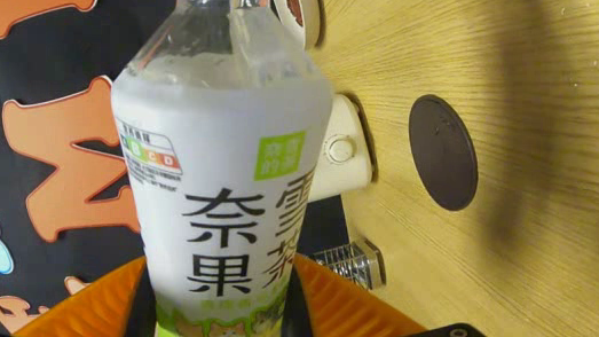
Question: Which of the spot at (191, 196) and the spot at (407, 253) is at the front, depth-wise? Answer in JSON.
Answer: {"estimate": "spot at (191, 196)"}

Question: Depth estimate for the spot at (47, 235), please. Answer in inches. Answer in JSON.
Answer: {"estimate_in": 28.1}

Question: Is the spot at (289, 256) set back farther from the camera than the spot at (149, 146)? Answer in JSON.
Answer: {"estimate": true}

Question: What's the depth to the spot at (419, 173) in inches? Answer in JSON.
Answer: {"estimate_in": 12.6}

